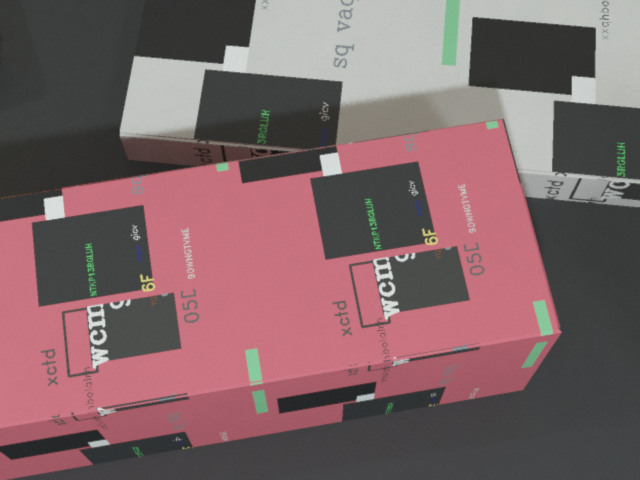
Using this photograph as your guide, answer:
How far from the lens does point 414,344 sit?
0.327 meters

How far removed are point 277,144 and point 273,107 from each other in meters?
0.016

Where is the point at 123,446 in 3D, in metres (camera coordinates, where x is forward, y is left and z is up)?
(0.366, 0.065, -0.068)

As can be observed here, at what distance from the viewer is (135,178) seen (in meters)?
0.348

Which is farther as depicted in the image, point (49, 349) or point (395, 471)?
point (395, 471)

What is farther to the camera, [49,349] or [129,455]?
[129,455]

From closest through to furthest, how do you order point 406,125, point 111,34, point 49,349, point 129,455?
point 49,349
point 129,455
point 406,125
point 111,34

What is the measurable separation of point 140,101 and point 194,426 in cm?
12.8

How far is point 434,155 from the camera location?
35.1 cm

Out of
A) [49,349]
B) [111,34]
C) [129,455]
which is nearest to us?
[49,349]

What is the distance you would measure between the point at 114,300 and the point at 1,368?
3.8 cm

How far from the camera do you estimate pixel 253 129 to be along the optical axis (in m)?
0.409

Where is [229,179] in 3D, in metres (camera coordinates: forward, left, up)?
(0.348, 0.029, 0.019)

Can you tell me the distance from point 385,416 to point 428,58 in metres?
0.136

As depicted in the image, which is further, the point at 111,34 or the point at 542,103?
the point at 111,34

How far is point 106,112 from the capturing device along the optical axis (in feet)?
1.430

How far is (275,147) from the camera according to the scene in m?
0.407

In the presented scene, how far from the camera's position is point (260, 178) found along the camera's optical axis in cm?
34.8

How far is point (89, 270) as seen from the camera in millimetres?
336

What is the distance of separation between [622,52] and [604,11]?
19 millimetres

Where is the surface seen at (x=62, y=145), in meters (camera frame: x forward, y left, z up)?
(0.430, 0.100, 0.037)

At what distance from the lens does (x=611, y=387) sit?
1.292ft

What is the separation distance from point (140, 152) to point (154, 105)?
2.0 centimetres
